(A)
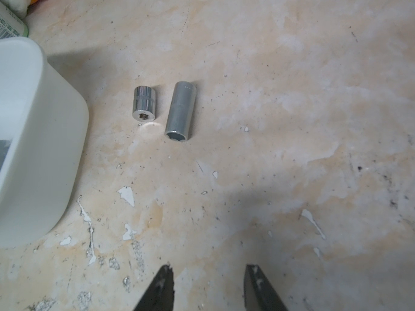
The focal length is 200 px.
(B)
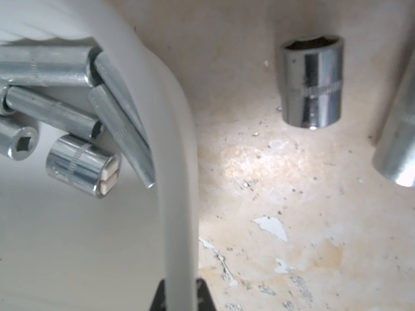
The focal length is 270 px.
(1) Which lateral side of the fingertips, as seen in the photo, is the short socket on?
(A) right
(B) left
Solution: (A)
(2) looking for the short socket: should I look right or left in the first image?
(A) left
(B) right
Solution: (A)
